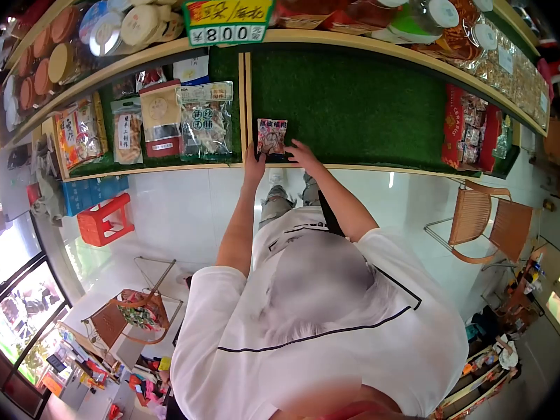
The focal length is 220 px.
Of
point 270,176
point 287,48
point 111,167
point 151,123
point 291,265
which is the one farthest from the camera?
point 270,176

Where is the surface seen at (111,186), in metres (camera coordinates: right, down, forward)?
(-1.221, -0.172, 1.203)

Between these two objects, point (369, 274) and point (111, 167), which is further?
point (111, 167)

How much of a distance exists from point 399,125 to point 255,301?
0.817 m

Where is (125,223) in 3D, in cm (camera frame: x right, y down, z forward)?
(-135.3, 11.3, 152.3)

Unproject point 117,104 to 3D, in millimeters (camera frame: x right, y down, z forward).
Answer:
(-693, -457, 635)

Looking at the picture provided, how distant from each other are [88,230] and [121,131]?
1.062m

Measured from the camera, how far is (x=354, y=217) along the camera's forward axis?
44.2cm

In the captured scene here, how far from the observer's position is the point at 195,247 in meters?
1.783

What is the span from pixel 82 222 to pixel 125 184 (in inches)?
20.78

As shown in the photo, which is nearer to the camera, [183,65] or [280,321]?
[280,321]

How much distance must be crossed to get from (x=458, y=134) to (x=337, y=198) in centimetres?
67.7

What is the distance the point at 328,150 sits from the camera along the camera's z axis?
0.772 meters

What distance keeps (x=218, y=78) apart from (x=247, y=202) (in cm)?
49.7

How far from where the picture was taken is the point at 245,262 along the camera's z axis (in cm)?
46.2

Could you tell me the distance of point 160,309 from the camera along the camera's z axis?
54.16 inches

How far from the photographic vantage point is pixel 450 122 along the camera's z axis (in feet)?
2.094

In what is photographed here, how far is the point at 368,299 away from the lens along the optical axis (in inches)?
9.30

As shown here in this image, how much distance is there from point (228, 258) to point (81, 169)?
1.036 meters

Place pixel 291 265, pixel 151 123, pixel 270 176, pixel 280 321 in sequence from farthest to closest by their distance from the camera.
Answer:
1. pixel 270 176
2. pixel 151 123
3. pixel 291 265
4. pixel 280 321

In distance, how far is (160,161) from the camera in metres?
0.759

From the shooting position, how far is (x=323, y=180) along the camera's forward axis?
0.551m
